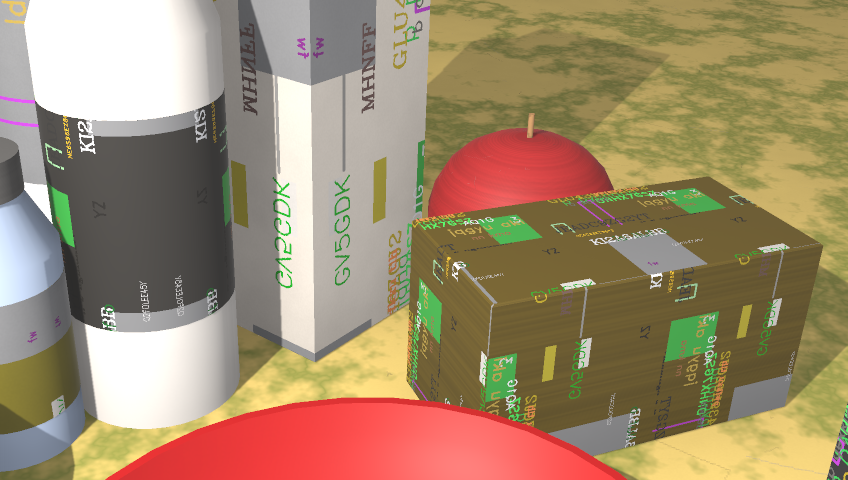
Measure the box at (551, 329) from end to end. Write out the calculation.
Real size ≈ 14.7 cm
Edge pixels: (408, 351), (811, 292)
Size in the image = √((811 - 408)² + (351 - 292)²) = 407 px
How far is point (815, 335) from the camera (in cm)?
42.7
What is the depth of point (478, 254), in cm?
33.0
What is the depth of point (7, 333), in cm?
30.9
